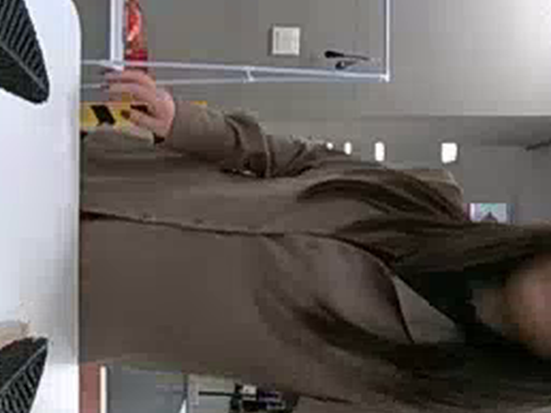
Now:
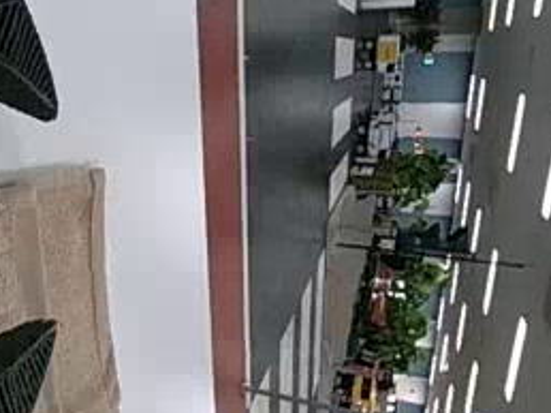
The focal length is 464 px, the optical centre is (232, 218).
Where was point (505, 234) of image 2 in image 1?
hidden
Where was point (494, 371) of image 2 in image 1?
out of view
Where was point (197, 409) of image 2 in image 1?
out of view
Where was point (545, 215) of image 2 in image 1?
hidden
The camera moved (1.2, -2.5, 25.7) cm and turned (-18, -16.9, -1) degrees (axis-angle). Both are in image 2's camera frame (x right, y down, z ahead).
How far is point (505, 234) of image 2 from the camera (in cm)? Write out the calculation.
Match in image 1: hidden, so can't triangulate
Depth by eye ~ 757.3 cm
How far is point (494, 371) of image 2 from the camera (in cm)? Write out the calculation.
Match in image 1: out of view, so can't triangulate
Depth by eye ~ 737.5 cm
